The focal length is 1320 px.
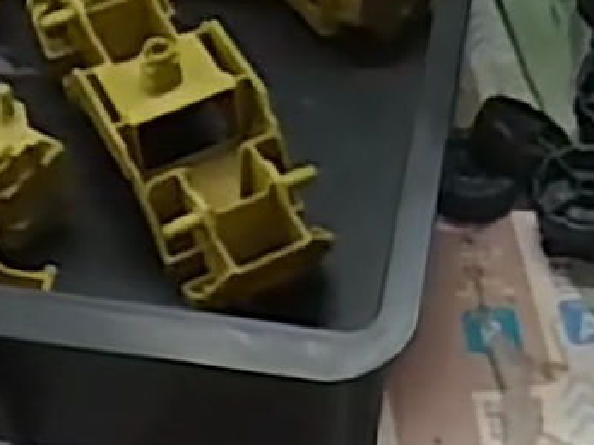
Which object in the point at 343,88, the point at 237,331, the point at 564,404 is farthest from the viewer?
the point at 343,88

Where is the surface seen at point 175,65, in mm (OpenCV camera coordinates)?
(-44, -57, 485)

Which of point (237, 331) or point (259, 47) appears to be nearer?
point (237, 331)

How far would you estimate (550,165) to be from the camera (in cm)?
49.2

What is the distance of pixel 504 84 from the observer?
55.0cm

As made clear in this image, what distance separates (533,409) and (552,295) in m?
0.050

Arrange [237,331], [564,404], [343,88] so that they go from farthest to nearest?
[343,88] > [564,404] > [237,331]

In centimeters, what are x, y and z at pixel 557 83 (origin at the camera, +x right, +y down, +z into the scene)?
(10.8, -5.8, 54.8)

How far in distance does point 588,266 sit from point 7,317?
0.229 meters

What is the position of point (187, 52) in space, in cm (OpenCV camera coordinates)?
(-4.1, -6.3, 49.6)

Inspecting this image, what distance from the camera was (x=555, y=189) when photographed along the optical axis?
0.486 meters

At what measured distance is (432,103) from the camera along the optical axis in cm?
40.0

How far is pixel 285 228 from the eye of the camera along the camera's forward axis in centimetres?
45.9

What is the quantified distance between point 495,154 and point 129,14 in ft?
0.502

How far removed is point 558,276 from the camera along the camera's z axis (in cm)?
48.6

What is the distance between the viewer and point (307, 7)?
55.2 cm

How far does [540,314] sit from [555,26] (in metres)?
0.153

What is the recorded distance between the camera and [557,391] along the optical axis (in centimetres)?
45.6

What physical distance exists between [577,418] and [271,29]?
219 mm

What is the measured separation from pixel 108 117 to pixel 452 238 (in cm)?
13.6

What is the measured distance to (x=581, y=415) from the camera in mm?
450
